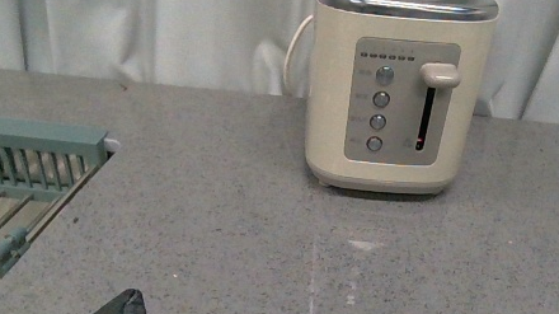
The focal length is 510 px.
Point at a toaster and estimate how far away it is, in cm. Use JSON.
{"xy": [403, 29], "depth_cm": 39.6}
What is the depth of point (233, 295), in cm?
37.1
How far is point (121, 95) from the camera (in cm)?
69.5
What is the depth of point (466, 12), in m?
0.39
